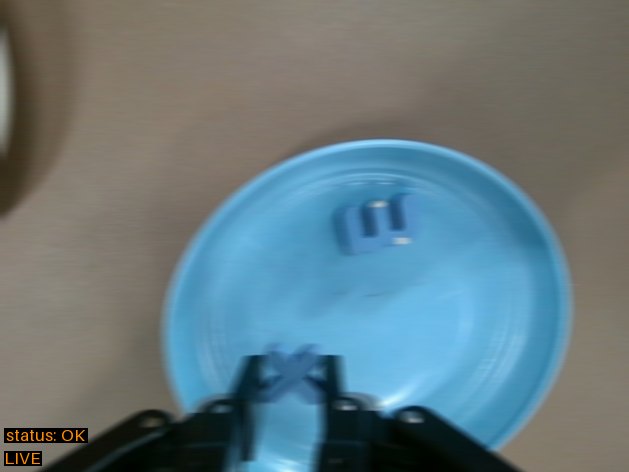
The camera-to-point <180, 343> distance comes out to 181 mm.
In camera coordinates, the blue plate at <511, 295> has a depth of 203 mm.
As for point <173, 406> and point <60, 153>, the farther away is point <173, 406>.
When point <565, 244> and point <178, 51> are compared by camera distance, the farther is point <565, 244>.
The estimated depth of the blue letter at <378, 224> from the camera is 182 mm.
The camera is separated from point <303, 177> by 173 mm.
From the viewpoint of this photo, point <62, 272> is 190 mm away.
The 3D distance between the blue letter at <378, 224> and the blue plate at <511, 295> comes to 86 mm.
